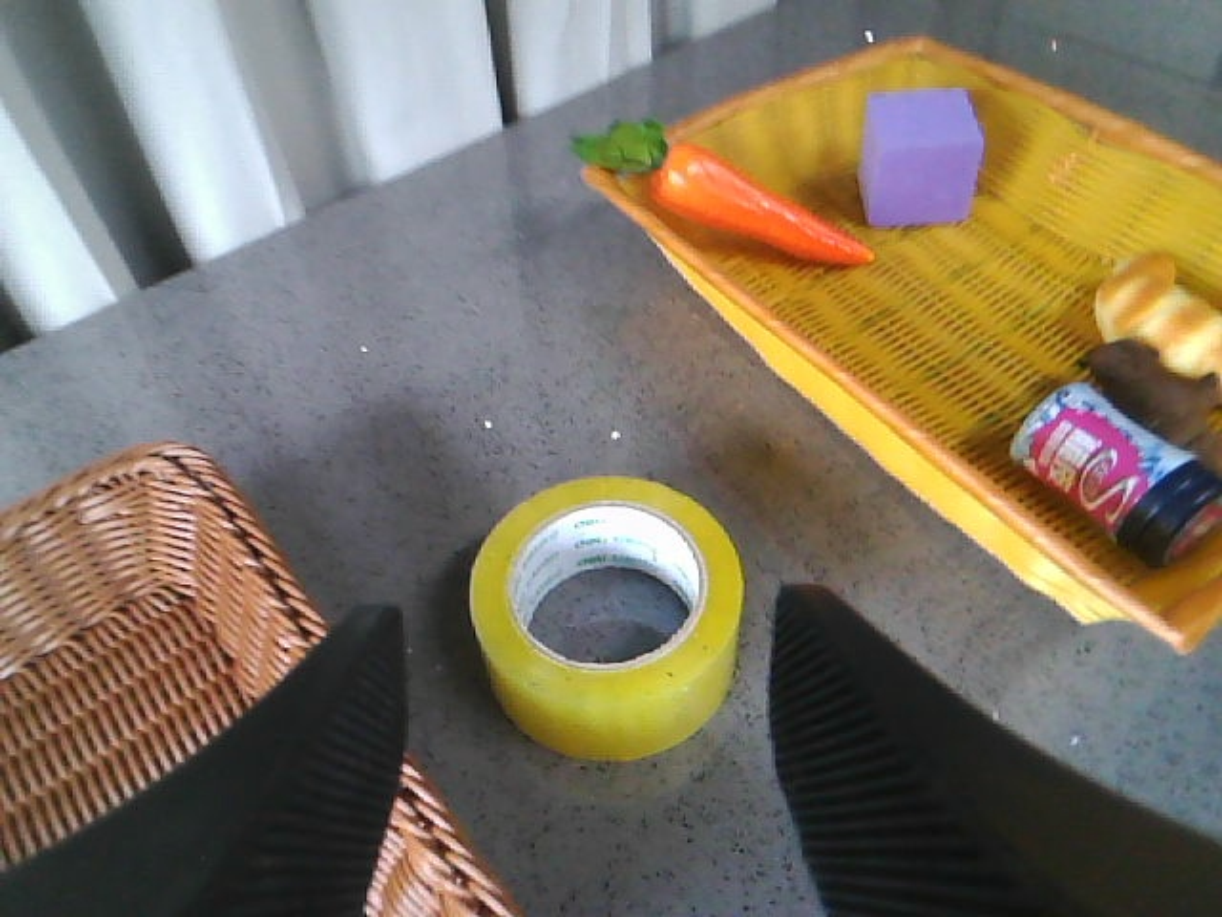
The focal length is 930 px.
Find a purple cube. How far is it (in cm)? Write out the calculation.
Pixel: (923, 144)
Endpoints: (916, 89), (924, 225)
Apparent size = √((924 − 916)² + (225 − 89)²) = 136 px
Physical size ≈ 8.0 cm
Depth = focal length × physical size ÷ apparent size = 930 × 8.0 ÷ 136 = 54.7 cm
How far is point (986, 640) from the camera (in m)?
0.404
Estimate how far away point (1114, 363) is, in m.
0.470
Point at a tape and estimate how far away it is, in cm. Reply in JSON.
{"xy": [604, 711], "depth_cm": 35.3}
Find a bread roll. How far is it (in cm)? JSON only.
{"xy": [1138, 300], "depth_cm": 49.7}
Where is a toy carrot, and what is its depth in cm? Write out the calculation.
Pixel: (697, 186)
Endpoints: (606, 134), (841, 265)
Apparent size = √((841 − 606)² + (265 − 134)²) = 269 px
Physical size ≈ 15.9 cm
Depth = focal length × physical size ÷ apparent size = 930 × 15.9 ÷ 269 = 55.0 cm
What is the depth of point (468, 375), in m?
0.541
